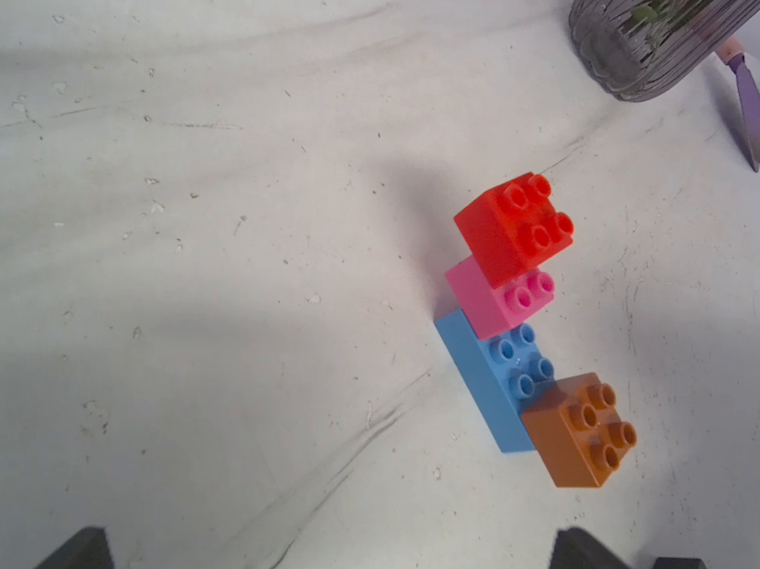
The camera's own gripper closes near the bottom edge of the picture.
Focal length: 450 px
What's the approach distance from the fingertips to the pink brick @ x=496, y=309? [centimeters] For the fingertips to be even with the pink brick @ x=496, y=309, the arm must advance 9.5 cm.
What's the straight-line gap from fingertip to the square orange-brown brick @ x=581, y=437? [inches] The distance from the fingertips to the square orange-brown brick @ x=581, y=437 is 4.8 in.
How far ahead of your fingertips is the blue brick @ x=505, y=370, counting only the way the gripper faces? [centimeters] For the fingertips to be even with the blue brick @ x=505, y=370, the arm must advance 9.7 cm.
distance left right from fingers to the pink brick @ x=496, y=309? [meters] The horizontal offset in the image from the tool tip to the pink brick @ x=496, y=309 is 0.063 m to the right.
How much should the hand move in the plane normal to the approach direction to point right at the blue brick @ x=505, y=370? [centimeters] To center the blue brick @ x=505, y=370 on the tool axis, the gripper moves 7.3 cm to the right and 2.5 cm down.
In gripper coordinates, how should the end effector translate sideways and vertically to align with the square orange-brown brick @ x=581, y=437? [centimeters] Aligning the claw with the square orange-brown brick @ x=581, y=437 in the gripper frame takes 9.5 cm to the right and 3.5 cm down.
